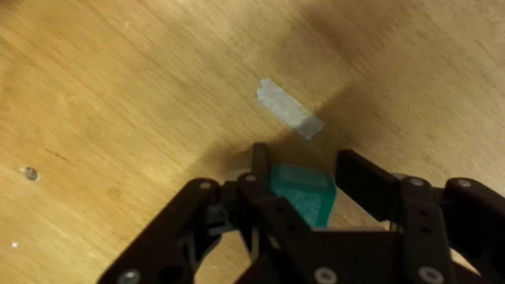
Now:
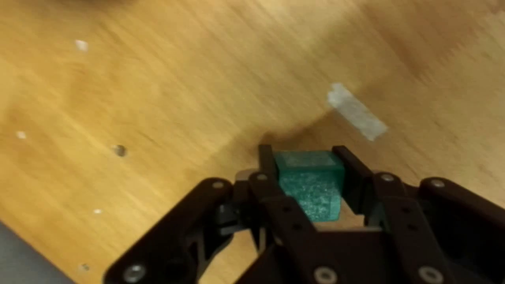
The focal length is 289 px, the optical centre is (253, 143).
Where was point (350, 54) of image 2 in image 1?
[274, 44]
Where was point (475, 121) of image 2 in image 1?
[416, 110]
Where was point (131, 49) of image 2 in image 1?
[24, 53]
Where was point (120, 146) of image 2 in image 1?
[29, 169]
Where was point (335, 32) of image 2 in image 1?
[254, 19]
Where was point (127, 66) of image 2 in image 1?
[22, 74]
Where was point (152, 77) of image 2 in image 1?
[54, 85]
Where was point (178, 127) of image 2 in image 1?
[94, 141]
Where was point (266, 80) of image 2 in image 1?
[185, 80]
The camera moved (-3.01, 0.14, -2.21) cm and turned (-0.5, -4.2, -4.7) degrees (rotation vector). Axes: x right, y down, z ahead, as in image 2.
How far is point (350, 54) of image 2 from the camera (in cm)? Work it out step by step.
Match in image 1: (274, 44)
Lens distortion: small
Without the rotation = (274, 44) rotated by (0.5, 4.2, 4.7) degrees = (304, 43)
Shift in x = 304 - 350 = -46 px
Pixels from centre = 304 - 253 = 51 px
Depth = (focal length · move right - pixels from centre · move ahead) / shift = (289 · (-3.01) - 51 · (-2.21)) / (-46) = (-869.89 - (-112.71)) / (-46) = -757.18 / (-46) = 16.5 cm
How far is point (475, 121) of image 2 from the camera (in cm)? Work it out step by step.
Match in image 1: (416, 110)
Lens distortion: small
Without the rotation = (416, 110) rotated by (0.5, 4.2, 4.7) degrees = (448, 121)
Shift in x = 448 - 475 = -27 px
Pixels from centre = 448 - 253 = 195 px
Depth = (focal length · move right - pixels from centre · move ahead) / shift = (289 · (-3.01) - 195 · (-2.21)) / (-27) = (-869.89 - (-430.95)) / (-27) = -438.94 / (-27) = 16.3 cm
